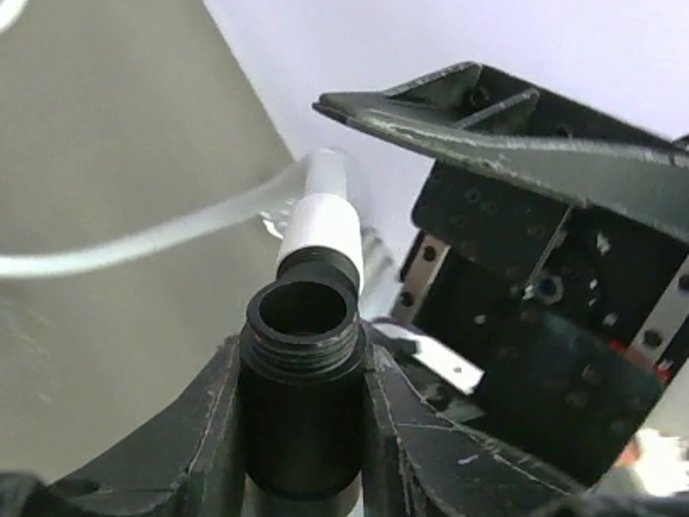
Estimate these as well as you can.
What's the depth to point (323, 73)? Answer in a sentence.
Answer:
From the lens, point (323, 73) is about 77.0 centimeters away.
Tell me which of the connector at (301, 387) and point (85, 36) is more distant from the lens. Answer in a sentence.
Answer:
Comparing the connector at (301, 387) with point (85, 36), the object at greater depth is point (85, 36).
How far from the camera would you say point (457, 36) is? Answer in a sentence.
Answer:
In camera coordinates, point (457, 36) has a depth of 68.8 centimeters.
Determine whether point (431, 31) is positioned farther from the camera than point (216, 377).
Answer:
yes
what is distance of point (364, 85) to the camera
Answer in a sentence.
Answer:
The estimated depth of point (364, 85) from the camera is 74.8 centimeters.
